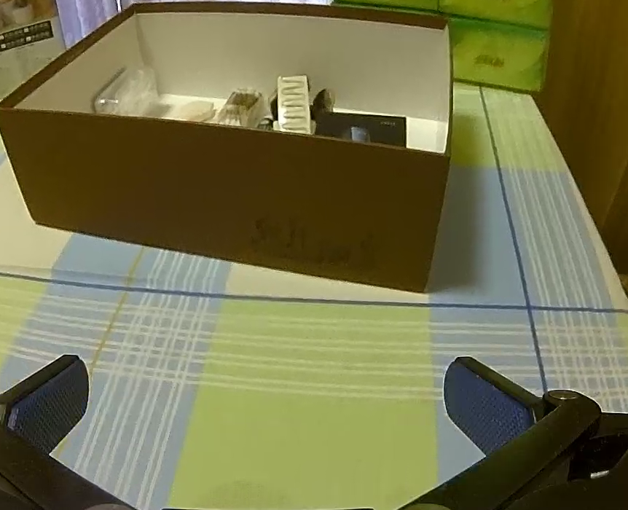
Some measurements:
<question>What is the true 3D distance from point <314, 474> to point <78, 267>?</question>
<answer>roughly 25.0 centimeters</answer>
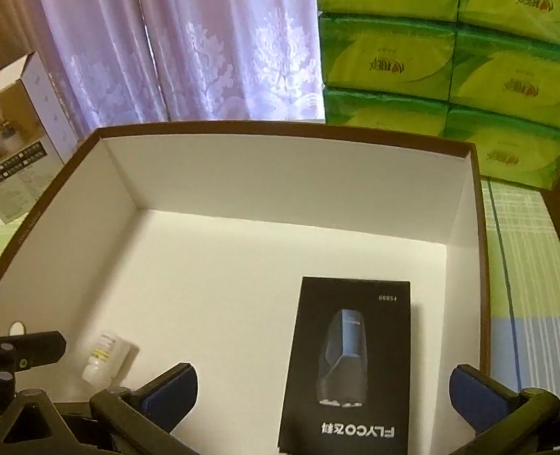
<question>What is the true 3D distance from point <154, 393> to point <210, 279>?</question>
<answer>roughly 25.3 centimeters</answer>
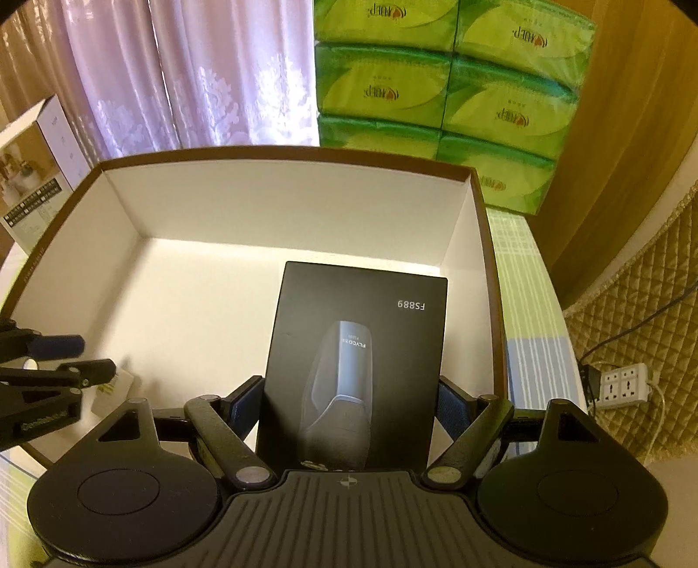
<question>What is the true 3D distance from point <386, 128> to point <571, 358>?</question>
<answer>roughly 29.3 centimeters</answer>
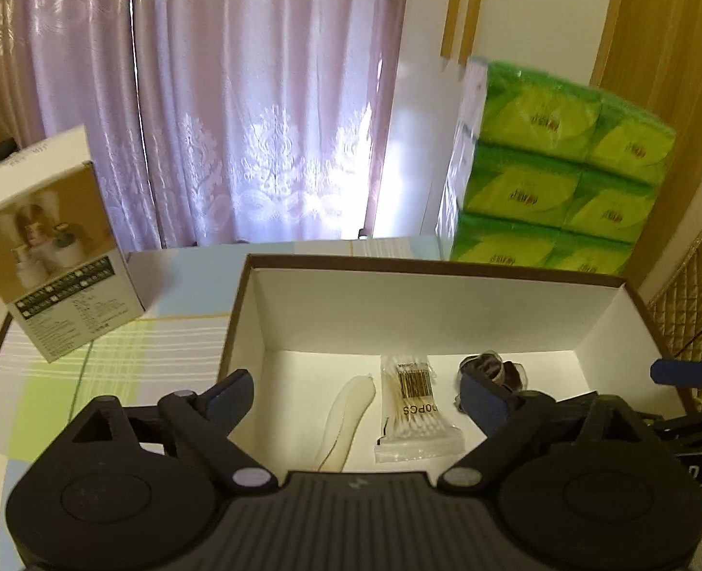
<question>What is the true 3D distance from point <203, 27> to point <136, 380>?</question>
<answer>roughly 106.1 centimeters</answer>
